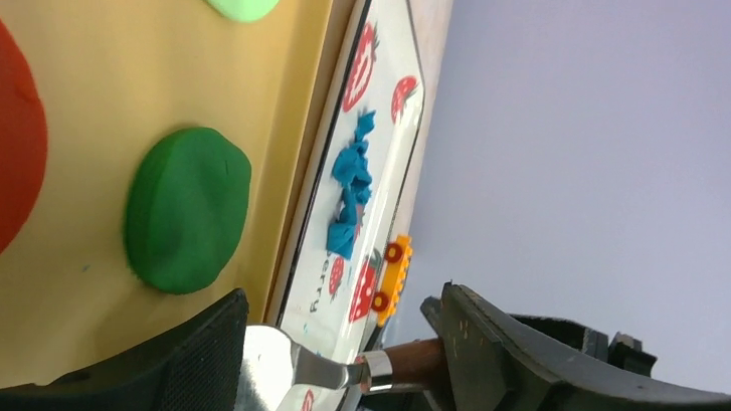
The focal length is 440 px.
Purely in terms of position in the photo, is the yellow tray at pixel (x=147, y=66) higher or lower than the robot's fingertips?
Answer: Higher.
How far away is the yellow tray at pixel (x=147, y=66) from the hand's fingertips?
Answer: 3.6 inches.
